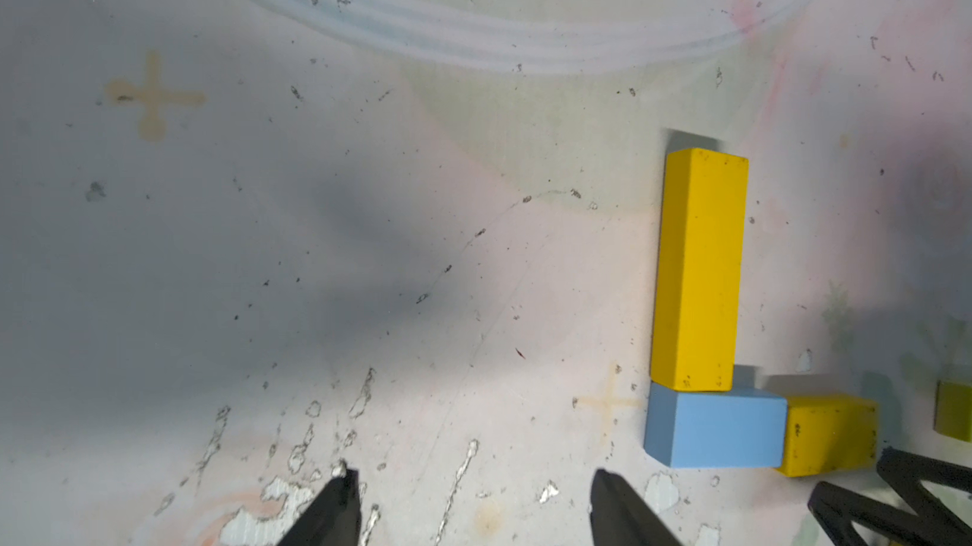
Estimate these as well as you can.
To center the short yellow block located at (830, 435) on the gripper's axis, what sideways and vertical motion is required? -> right by 161 mm / down by 62 mm
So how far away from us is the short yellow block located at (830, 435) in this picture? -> 180 mm
